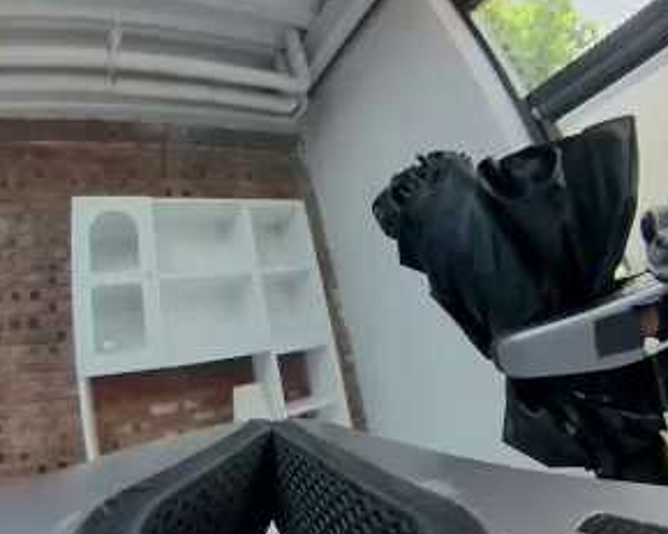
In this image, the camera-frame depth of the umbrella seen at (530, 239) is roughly 19 centimeters.
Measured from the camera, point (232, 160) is 182 centimeters away.
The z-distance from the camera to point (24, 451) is 93 centimeters.
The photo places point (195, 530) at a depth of 7 centimeters.
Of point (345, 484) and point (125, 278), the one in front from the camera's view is point (345, 484).
